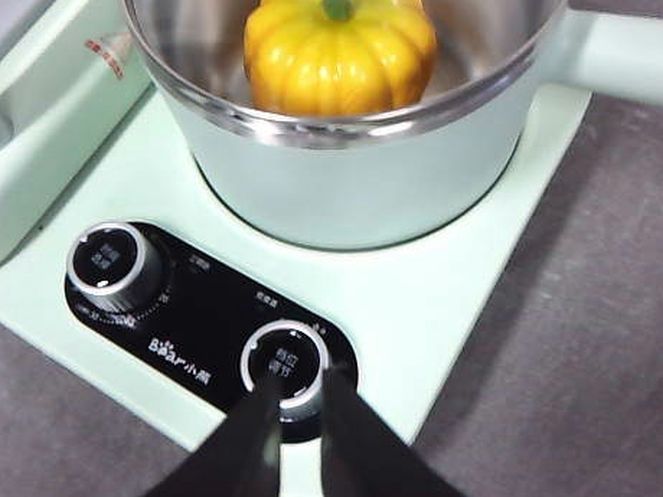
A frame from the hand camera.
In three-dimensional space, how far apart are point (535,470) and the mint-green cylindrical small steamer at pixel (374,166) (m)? Approximately 0.159 m
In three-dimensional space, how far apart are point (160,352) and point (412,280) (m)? Approximately 0.105 m
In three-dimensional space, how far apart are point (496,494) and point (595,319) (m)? Approximately 0.093 m
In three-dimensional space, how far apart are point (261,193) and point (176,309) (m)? Approximately 0.063 m
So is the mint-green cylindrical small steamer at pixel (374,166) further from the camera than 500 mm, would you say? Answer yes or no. No
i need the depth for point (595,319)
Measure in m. Approximately 0.309 m
